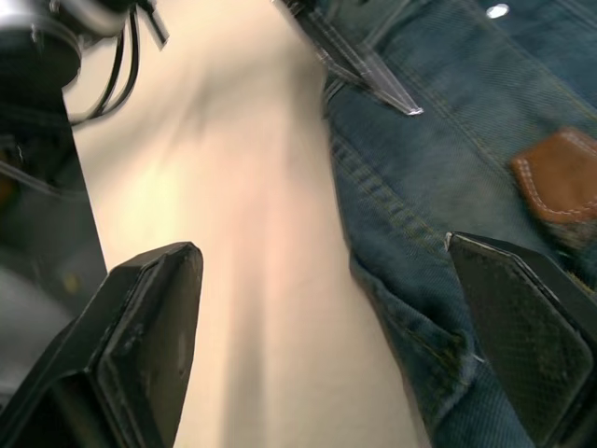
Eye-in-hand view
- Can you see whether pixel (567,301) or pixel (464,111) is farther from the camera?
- Pixel (464,111)
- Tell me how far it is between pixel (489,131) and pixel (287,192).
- 4.6 in
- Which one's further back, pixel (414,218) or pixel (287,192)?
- Pixel (287,192)
